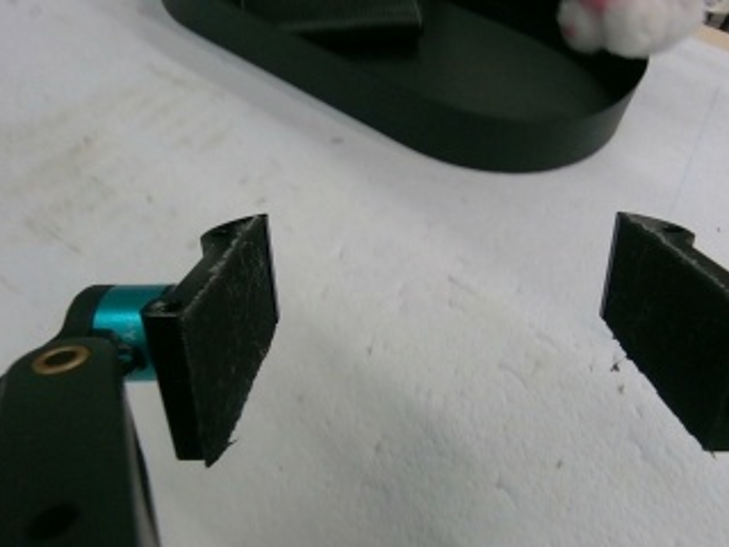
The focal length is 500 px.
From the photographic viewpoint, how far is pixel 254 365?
10.1 cm

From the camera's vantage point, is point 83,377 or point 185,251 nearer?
point 83,377

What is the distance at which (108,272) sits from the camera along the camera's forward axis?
18.6 centimetres

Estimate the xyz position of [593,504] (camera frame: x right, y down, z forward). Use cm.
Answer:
(6.8, 6.9, 14.1)

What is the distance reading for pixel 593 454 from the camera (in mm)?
150

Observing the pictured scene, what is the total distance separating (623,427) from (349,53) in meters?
0.230

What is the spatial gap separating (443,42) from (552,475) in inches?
9.57

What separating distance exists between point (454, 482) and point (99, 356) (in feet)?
0.362

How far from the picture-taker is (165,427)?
153 millimetres

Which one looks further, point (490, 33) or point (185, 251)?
point (490, 33)

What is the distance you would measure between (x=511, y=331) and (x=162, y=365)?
0.427 feet

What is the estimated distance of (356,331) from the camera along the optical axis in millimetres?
174

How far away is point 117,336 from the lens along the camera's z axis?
82 millimetres

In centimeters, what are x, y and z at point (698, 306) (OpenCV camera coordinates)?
(5.7, 0.6, 8.0)

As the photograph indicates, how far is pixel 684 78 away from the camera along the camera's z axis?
0.915ft

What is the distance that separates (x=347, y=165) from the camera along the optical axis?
224 mm
